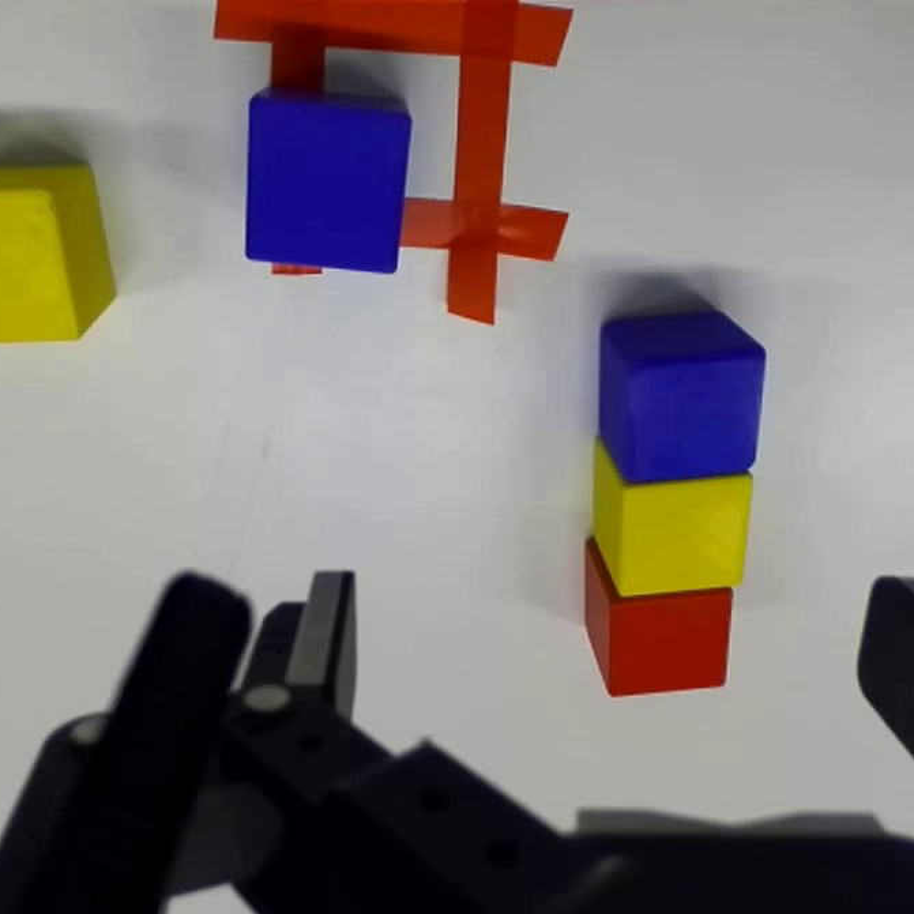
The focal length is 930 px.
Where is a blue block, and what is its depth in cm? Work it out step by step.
Location: (331, 140)
Edge pixels: (318, 265), (332, 94)
Apparent span = sqrt((332 - 318)^2 + (265 - 94)^2) = 172 px
Actual span: about 5.1 cm
Depth = focal length * actual span / apparent span = 930 * 5.1 / 172 = 27.6 cm
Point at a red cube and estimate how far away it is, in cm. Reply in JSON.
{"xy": [658, 635], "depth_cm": 37.9}
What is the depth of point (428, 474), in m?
0.396
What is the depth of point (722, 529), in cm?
35.7
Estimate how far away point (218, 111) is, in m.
0.327
